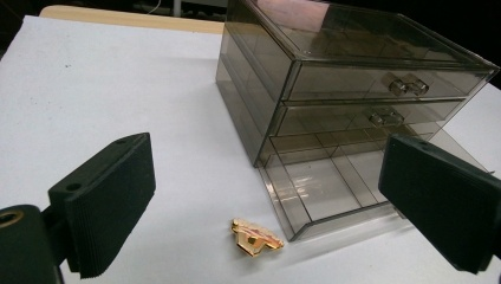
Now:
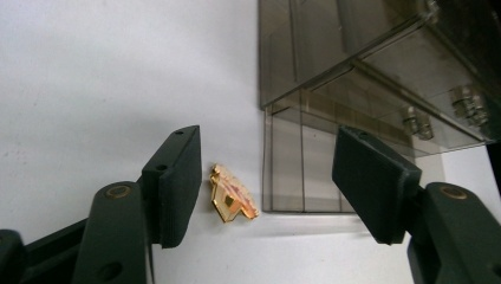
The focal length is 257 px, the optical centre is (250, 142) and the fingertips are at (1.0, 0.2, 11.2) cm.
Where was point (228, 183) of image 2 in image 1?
[248, 228]
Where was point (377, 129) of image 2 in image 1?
[370, 137]
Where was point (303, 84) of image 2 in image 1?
[267, 135]
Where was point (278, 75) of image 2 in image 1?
[253, 138]
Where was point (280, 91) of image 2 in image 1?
[258, 148]
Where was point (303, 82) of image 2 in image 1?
[266, 134]
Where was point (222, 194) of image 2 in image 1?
[244, 237]
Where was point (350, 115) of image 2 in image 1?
[334, 137]
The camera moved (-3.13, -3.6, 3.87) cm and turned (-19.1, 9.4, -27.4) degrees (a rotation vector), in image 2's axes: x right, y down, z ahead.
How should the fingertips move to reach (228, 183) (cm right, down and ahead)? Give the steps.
Match in image 1: (248, 228)
Lens distortion: small
Corrected for the turn = (248, 228) rotated by (19.1, -9.4, 27.4) degrees = (189, 123)
Shift in y = 123 - 183 = -60 px
Pixels from centre = 123 - 142 = -19 px
Depth = (focal length * move down - pixels from centre * move ahead) / shift = (257 * (-3.6) - (-19) * 3.87) / (-60) = (-925.2 - (-73.53)) / (-60) = -851.67 / (-60) = 14.2 cm
Right of the camera = (x - centre x) * depth / focal length = (228 - 250) * 14.2 / 257 = -1.2 cm
Down from the camera = (y - centre y) * depth / focal length = (183 - 142) * 14.2 / 257 = 2.3 cm
Offset = (right, down, depth) - fingertips = (-1.2, 2.3, 14.2) - (1.0, 0.2, 11.2) = (-2.2, 2.1, 3.0) cm
Is that point where the fingertips would close? no
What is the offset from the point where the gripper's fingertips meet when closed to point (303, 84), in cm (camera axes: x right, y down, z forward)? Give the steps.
Match in image 1: (267, 135)
Lens distortion: small
Corrected for the turn = (267, 135) rotated by (19.1, -9.4, 27.4) degrees = (248, 47)
Shift in x = 248 - 303 = -55 px
Pixels from centre = 248 - 250 = -2 px
Depth = (focal length * move right - pixels from centre * move ahead) / shift = (257 * (-3.13) - (-2) * 3.87) / (-55) = (-804.41 - (-7.74)) / (-55) = -796.67 / (-55) = 14.5 cm
Right of the camera = (x - centre x) * depth / focal length = (303 - 250) * 14.5 / 257 = 3.0 cm
Down from the camera = (y - centre y) * depth / focal length = (84 - 142) * 14.5 / 257 = -3.3 cm
Offset = (right, down, depth) - fingertips = (3.0, -3.3, 14.5) - (1.0, 0.2, 11.2) = (2.0, -3.5, 3.3) cm
Is that point where the fingertips would close? no
